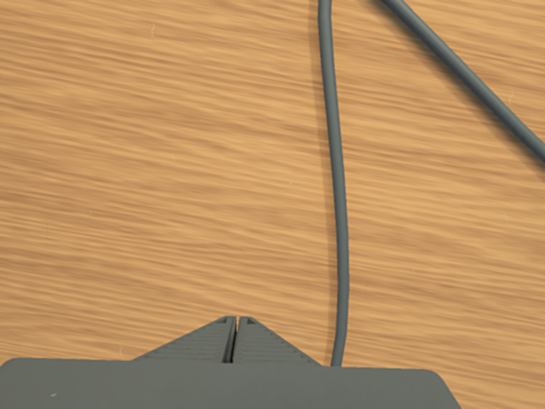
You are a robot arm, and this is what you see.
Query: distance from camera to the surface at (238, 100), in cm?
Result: 21.0 centimetres.
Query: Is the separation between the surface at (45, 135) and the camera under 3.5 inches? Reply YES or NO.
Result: NO.
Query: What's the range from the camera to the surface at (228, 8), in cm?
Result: 20.0 centimetres.
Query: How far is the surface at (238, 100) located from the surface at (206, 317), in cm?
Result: 12.4 centimetres.
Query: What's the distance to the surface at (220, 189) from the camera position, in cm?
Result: 22.2 centimetres.
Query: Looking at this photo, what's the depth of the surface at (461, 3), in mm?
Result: 197 millimetres.
